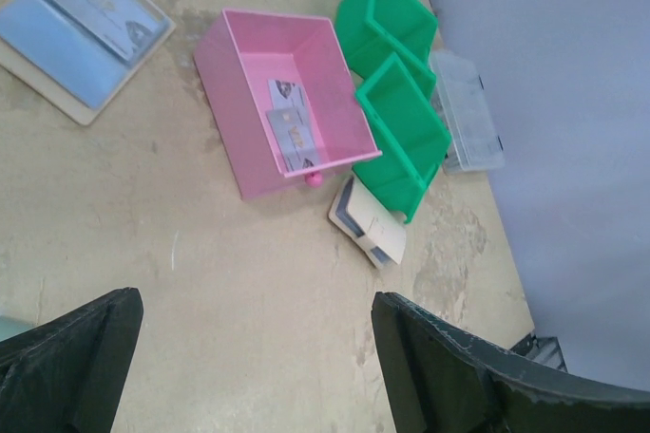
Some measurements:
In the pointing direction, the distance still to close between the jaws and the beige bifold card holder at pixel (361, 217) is 0.25 metres.
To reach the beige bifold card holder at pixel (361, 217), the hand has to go right.
